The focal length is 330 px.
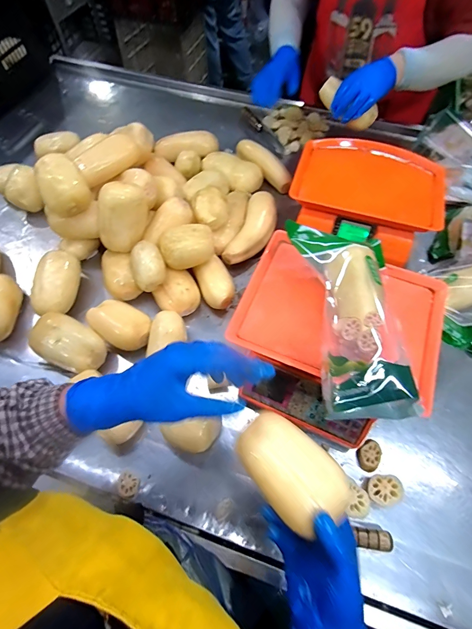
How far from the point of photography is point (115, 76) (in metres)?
1.04

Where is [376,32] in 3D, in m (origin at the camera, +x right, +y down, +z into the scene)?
(0.312, -0.626, 0.725)

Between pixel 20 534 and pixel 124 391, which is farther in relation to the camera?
pixel 124 391

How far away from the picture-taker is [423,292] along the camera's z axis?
52.8 cm

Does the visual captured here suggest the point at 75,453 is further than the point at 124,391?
Yes

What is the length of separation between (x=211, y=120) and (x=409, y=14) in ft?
1.67

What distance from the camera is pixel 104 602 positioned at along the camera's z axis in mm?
192

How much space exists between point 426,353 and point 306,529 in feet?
1.04

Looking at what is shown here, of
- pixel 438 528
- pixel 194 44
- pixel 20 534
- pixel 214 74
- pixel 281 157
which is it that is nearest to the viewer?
pixel 20 534

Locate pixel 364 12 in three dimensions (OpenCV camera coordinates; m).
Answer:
(0.280, -0.657, 0.711)

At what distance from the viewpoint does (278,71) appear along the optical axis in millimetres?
729

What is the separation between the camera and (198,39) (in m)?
1.76

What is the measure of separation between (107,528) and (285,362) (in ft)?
0.95

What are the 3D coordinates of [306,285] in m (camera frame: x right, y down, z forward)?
(0.117, -0.048, 0.542)

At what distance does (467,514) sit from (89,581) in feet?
1.78

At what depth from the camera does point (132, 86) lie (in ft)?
3.35

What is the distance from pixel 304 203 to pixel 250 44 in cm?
207.2

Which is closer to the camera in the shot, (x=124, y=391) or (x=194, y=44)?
(x=124, y=391)

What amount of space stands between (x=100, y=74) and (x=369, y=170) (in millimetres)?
910

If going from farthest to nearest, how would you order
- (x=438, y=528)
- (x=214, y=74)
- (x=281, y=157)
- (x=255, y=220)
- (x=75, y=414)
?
(x=214, y=74), (x=281, y=157), (x=255, y=220), (x=438, y=528), (x=75, y=414)

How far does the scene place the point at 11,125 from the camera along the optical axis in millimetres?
909

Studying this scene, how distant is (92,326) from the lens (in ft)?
1.86

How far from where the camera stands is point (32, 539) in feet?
0.68
